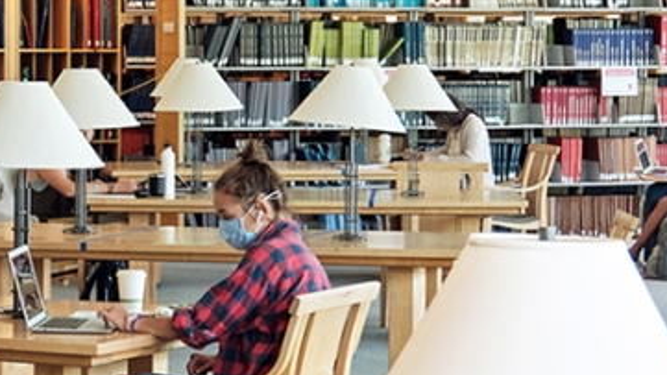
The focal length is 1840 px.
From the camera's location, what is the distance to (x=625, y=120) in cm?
1341

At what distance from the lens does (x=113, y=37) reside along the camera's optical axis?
1318 centimetres

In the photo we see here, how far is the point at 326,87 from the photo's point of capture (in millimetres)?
7143

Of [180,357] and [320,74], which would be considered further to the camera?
[320,74]

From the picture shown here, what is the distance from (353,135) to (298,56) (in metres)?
5.25

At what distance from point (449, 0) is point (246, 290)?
870 centimetres

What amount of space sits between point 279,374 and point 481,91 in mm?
8881

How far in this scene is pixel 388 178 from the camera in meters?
10.5

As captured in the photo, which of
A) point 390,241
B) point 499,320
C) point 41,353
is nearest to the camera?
point 499,320

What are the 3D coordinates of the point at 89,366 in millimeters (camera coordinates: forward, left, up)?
(4501, 599, -440)

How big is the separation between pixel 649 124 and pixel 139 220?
5.53 meters

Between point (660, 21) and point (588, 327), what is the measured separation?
11728mm

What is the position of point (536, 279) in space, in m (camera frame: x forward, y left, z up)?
(2.01, -0.22, -0.10)

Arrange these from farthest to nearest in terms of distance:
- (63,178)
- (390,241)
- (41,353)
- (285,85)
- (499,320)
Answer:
(285,85) > (63,178) > (390,241) > (41,353) > (499,320)

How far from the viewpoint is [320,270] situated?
15.3ft

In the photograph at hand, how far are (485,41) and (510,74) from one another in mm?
544

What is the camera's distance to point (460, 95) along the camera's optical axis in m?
13.0

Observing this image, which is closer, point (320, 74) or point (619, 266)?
point (619, 266)

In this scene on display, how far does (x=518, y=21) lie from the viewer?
1329 centimetres

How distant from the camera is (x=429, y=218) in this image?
9.13m

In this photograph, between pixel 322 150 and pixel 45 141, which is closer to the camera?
pixel 45 141

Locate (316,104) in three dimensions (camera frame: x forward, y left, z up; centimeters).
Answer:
(715, 6, 32)

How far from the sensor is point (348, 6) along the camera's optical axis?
12706mm
